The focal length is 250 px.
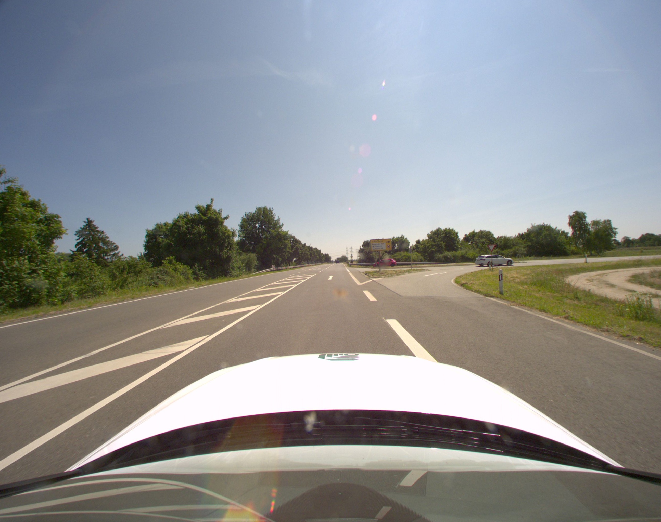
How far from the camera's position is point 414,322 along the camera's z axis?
6.01 metres

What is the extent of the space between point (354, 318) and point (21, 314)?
11.4 m

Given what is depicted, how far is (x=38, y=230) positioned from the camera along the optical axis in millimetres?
11000

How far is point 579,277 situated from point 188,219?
34.3m

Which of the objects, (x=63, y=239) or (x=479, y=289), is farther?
(x=63, y=239)

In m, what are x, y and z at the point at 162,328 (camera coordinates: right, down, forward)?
(-4.05, 1.60, 5.80)

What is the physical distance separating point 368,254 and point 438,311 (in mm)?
67432

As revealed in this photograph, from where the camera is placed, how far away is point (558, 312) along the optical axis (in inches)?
258

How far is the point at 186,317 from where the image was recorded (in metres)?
6.86

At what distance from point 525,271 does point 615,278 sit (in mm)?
6917

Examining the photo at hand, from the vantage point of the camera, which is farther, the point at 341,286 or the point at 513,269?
the point at 513,269

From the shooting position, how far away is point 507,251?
65.9 metres

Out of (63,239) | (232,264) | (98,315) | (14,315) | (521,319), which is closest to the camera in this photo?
(521,319)

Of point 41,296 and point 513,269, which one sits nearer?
point 41,296

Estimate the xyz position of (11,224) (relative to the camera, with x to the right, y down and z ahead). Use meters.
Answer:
(-14.21, -1.53, 10.86)

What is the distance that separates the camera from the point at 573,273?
66.2 feet

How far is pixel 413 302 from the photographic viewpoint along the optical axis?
8.70m

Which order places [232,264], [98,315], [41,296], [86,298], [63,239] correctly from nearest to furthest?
1. [98,315]
2. [41,296]
3. [63,239]
4. [86,298]
5. [232,264]

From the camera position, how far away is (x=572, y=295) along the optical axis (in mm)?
10117

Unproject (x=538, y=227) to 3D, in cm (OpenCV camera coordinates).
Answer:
(5120, -790, 6214)

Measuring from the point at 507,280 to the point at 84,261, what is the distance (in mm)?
25382

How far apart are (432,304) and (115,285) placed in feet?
60.9

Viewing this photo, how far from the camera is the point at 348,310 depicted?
7456 mm
